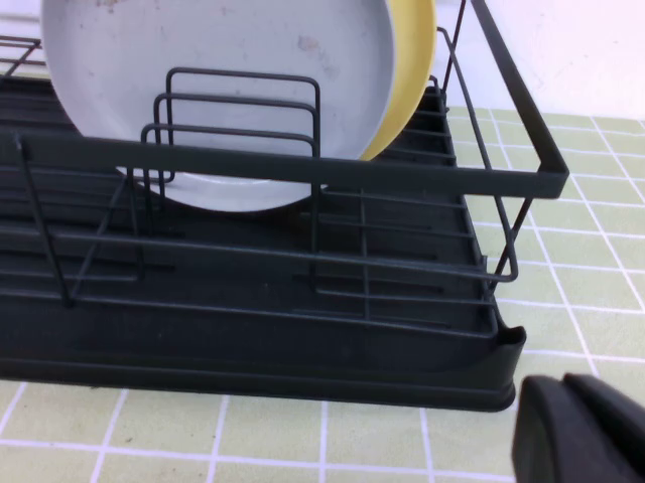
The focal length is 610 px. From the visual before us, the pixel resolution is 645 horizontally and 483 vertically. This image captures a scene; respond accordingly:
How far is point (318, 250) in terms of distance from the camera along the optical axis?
0.362 meters

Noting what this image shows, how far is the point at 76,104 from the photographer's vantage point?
335mm

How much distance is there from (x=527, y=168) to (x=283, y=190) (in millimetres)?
209

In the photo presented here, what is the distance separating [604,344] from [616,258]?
0.082 m

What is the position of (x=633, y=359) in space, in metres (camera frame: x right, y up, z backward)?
(0.169, -0.057, -0.333)

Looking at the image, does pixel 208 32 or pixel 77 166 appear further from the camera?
pixel 208 32

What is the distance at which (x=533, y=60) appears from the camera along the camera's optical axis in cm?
50.5

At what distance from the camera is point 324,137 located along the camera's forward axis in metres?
0.356

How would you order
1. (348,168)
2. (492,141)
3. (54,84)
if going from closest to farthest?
1. (348,168)
2. (54,84)
3. (492,141)

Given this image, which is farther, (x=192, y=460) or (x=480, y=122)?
(x=480, y=122)

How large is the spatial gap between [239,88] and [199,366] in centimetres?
15.8

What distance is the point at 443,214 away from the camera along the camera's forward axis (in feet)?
1.308

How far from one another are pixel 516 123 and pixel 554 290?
0.672ft

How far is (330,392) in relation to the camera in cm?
29.0

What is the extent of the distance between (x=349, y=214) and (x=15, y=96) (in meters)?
0.265

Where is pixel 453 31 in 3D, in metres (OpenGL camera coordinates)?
(0.105, 0.178, -0.489)

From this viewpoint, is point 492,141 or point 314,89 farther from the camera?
point 492,141

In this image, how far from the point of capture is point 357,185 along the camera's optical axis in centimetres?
22.9

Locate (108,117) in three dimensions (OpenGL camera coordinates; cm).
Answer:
(-12.0, 7.8, -34.7)

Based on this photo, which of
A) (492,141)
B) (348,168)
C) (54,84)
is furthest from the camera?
(492,141)

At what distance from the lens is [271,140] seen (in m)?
0.360

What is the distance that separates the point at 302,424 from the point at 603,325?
186mm

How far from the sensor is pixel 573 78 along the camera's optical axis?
1.692 ft
